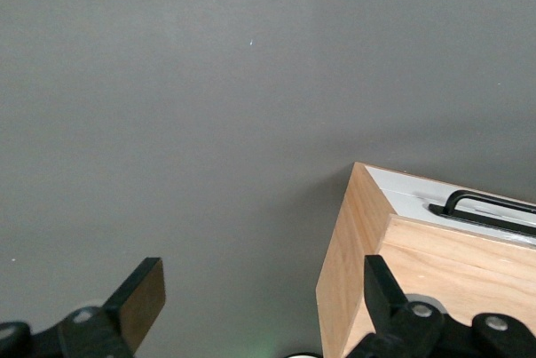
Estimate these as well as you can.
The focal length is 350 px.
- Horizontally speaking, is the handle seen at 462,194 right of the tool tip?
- yes
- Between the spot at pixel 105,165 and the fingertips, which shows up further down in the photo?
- In the photo, the fingertips appear further down.
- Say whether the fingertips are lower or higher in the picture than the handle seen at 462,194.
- The fingertips are lower in the picture.
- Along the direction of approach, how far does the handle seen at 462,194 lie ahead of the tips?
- Roughly 25.6 cm ahead of the tips.
